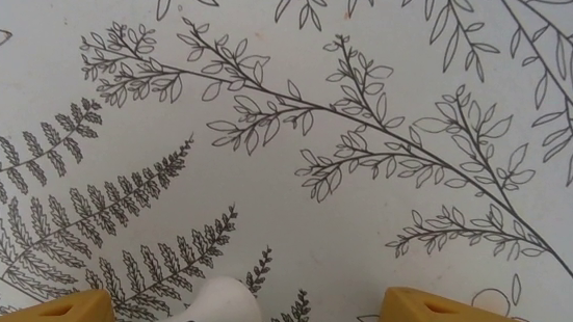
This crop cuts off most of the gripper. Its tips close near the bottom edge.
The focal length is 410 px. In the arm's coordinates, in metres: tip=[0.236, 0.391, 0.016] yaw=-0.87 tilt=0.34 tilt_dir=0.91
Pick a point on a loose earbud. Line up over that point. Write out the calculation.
Loose earbud: at (198, 321)
Where the gripper would land: (248, 310)
Offset right in the picture ≈ -0.009 m
Offset up in the picture ≈ 0.003 m
Picture right, in the arm's axes = (cos(yaw), sin(yaw)) = (cos(-0.87), sin(-0.87)) = (0.645, -0.764)
Picture up, in the arm's axes = (-sin(yaw), cos(yaw)) = (0.764, 0.645)
Move = offset right × picture right + offset up × picture up = -0.009 × (0.645, -0.764) + 0.003 × (0.764, 0.645) = (-0.004, 0.009) m
Goal = tip + move = (0.236, 0.391) + (-0.004, 0.009) = (0.232, 0.400) m
Length of the move = √((-0.004)² + 0.009²) = 0.010 m
Lined up already (within 0.02 m)? 0.010 < 0.02, so yes
